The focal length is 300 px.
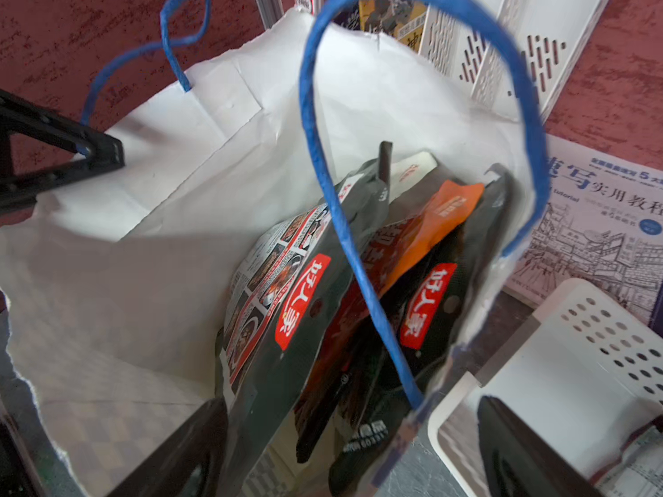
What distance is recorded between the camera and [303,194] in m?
0.339

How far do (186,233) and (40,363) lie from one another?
12.3cm

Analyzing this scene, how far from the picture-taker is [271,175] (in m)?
0.293

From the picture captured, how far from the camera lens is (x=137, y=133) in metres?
0.208

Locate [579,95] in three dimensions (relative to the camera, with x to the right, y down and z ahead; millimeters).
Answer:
(338, -194, 388)

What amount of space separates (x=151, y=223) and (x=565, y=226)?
18.30 inches

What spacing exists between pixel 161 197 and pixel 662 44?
52.0 cm

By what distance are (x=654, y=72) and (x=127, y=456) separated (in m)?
0.570

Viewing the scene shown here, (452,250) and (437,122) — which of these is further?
(437,122)

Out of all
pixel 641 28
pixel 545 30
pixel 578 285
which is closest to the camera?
pixel 578 285

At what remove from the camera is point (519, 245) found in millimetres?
123

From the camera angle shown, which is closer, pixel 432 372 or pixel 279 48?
pixel 432 372

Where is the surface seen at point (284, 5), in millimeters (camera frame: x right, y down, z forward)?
(-94, -468, 622)

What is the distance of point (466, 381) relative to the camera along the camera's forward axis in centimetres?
26.2

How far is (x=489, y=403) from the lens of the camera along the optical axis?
0.285 feet

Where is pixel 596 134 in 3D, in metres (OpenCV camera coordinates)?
(0.378, -0.151, 0.406)

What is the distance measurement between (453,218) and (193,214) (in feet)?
0.659

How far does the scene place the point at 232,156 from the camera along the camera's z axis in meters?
0.251

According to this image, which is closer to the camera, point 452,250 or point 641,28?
point 452,250

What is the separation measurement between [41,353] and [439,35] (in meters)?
0.478

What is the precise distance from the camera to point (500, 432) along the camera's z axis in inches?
3.12

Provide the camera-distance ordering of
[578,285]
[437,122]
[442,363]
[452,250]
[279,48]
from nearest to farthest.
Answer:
[442,363]
[452,250]
[437,122]
[279,48]
[578,285]

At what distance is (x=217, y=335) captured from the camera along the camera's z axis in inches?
12.43
